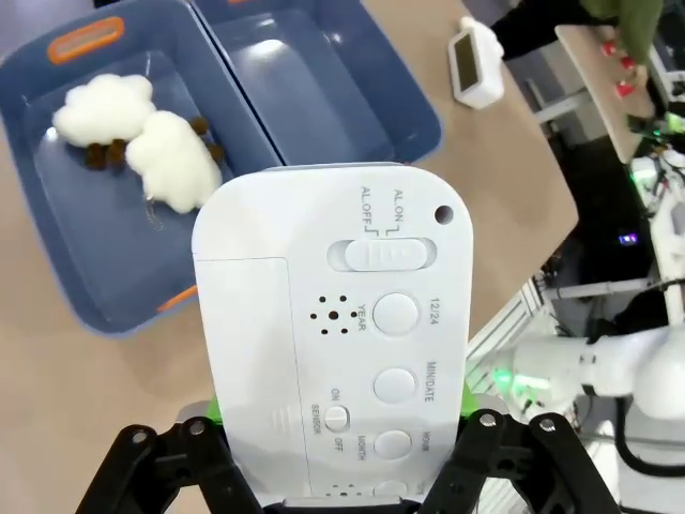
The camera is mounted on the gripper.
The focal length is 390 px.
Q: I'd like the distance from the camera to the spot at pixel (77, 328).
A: 30.0 centimeters
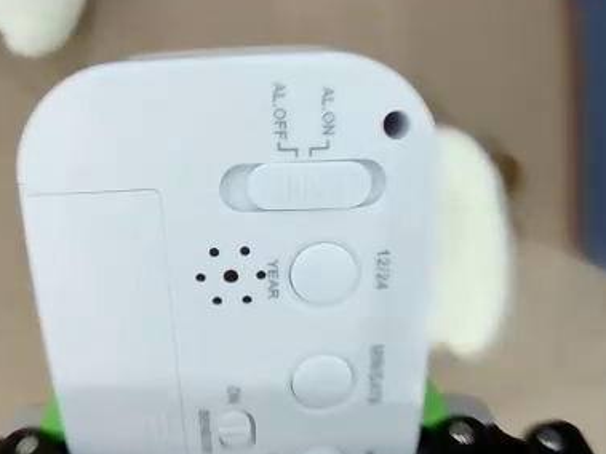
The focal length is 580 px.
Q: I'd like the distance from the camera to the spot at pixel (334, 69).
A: 8.2 centimeters
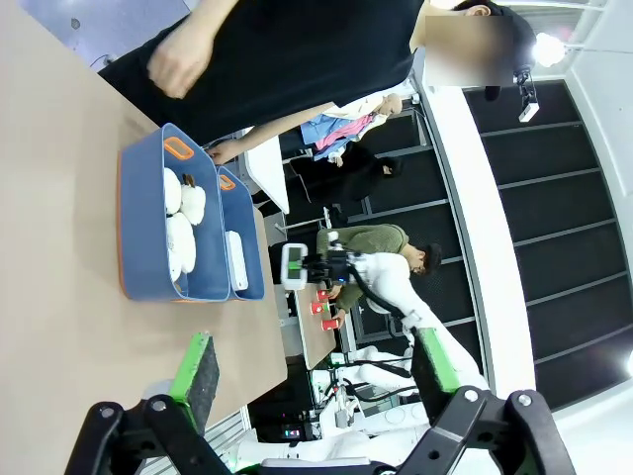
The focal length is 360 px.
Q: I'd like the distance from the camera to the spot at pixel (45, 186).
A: 34.8 centimeters
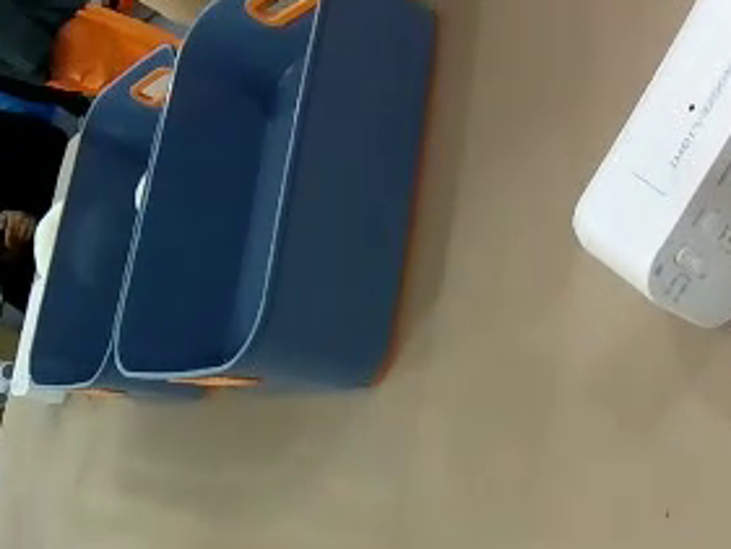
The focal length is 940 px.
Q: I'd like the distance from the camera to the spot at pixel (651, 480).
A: 37.9 centimeters
